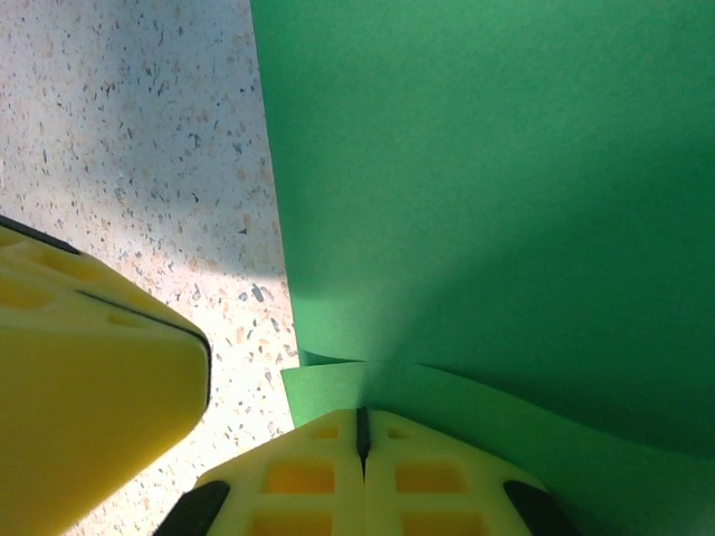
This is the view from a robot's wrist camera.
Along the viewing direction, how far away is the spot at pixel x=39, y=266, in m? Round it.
0.07 m.
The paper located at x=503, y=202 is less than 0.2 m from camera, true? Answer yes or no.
Yes.
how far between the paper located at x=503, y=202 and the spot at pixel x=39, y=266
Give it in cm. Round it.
7 cm.
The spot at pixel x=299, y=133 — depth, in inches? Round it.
4 in.
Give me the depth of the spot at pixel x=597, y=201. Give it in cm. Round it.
6 cm.
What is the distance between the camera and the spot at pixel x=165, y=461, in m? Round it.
0.15 m.
